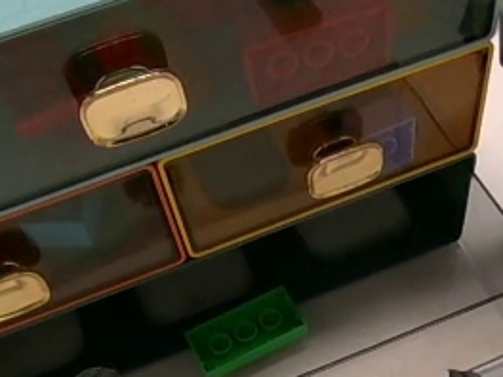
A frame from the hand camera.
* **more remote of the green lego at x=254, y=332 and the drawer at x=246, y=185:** the green lego
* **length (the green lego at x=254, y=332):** 6.3 centimetres
